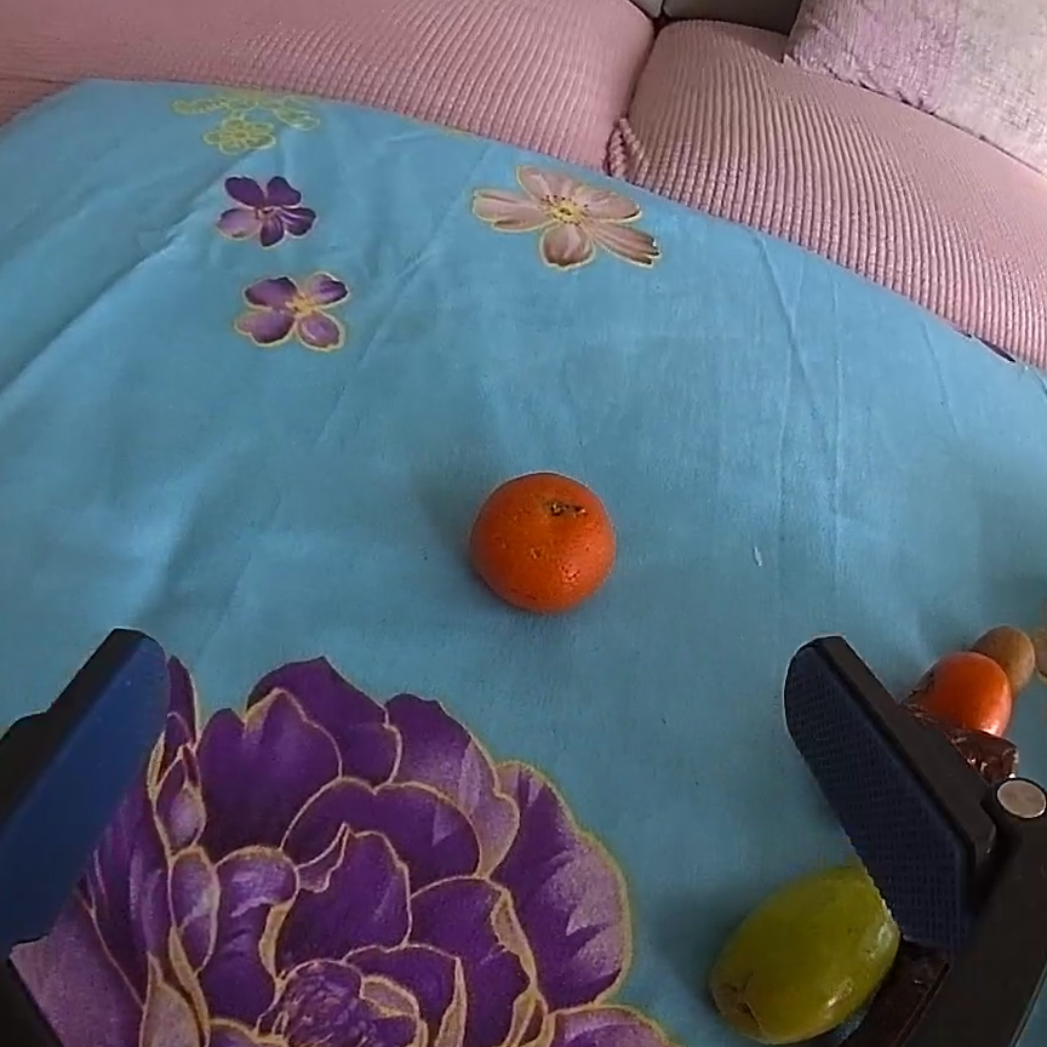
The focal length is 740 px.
**Does this frame include the lone orange? Return JSON.**
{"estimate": true}

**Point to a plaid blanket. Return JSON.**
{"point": null}

**Where in the image do you see the green fruit, and how far from the camera (in inches)? Return JSON.**
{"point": [804, 972], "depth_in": 4.6}

